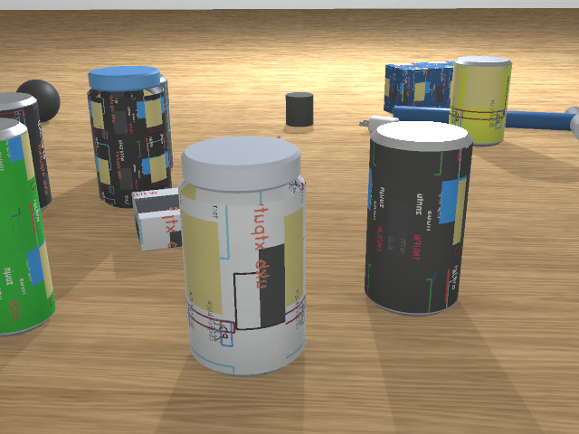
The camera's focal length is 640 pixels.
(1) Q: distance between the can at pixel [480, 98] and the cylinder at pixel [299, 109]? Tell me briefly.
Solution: I get 26.6 cm.
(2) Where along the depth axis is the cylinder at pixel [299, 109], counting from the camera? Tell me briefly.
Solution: About 95.0 cm from the camera.
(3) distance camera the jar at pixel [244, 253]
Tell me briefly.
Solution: It's about 33.4 cm away.
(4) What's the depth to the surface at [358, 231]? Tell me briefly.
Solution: 57.6 cm, roughly.
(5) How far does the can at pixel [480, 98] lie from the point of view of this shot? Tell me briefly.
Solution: Around 81.9 cm.
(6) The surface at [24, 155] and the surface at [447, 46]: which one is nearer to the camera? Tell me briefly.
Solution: The surface at [24, 155], by the look of it.
